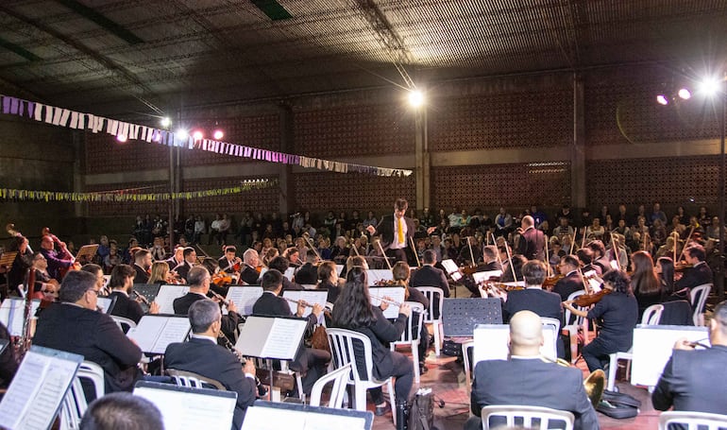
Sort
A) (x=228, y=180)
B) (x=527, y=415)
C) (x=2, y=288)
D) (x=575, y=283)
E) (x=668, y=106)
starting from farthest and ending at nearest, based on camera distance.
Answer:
1. (x=228, y=180)
2. (x=668, y=106)
3. (x=2, y=288)
4. (x=575, y=283)
5. (x=527, y=415)

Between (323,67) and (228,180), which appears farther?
(228,180)

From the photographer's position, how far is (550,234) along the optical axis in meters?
15.1

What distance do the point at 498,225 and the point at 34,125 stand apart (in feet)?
56.4

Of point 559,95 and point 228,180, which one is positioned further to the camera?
point 228,180

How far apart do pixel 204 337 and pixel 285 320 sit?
759 mm

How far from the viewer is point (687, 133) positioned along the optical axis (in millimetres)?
15086

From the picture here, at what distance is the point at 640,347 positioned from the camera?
12.6ft

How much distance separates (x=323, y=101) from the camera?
19.0 m

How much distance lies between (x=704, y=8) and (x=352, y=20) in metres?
7.75

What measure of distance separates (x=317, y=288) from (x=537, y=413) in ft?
13.9

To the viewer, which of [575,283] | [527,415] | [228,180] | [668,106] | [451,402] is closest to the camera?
[527,415]

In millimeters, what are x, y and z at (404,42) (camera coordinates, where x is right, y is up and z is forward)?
(1057, 4447, 15016)

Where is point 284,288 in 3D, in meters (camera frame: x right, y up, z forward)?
(-0.91, -0.85, 6.76)

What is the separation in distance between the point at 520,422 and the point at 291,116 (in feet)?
57.7

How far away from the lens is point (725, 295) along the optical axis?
414 inches

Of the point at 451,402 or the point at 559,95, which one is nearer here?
the point at 451,402

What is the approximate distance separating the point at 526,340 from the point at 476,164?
14914 mm

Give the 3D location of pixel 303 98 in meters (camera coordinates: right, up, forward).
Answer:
(-1.98, 3.83, 19.27)

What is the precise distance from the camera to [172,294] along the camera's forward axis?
645 centimetres

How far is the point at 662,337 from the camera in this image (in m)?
3.76

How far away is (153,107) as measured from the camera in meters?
20.4

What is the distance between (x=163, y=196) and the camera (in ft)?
70.3
